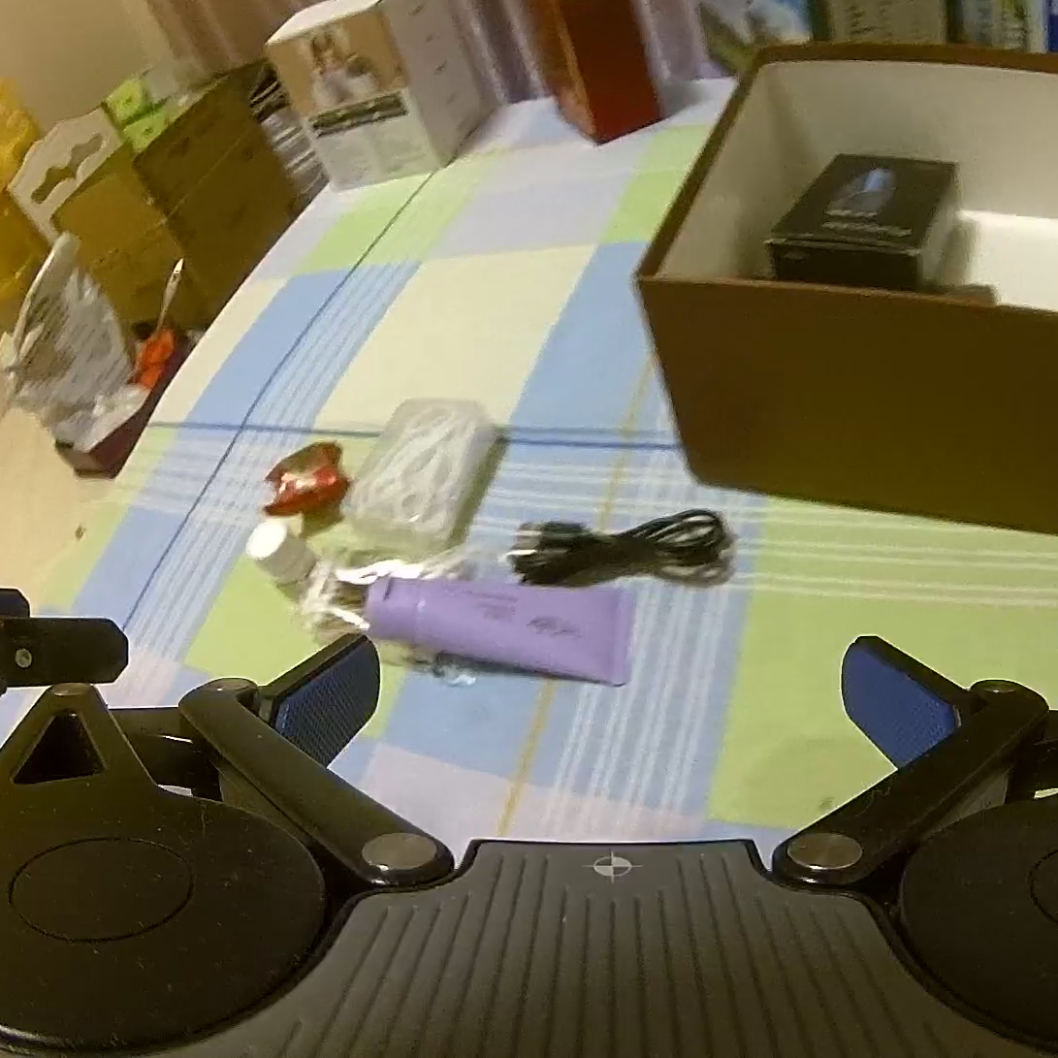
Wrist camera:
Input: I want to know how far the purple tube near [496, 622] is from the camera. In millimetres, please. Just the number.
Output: 291
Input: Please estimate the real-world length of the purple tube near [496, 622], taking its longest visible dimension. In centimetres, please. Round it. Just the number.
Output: 11
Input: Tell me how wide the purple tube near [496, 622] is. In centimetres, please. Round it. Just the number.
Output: 3
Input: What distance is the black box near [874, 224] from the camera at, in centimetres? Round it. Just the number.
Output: 33
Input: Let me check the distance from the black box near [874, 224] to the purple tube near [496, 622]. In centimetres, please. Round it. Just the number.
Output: 26
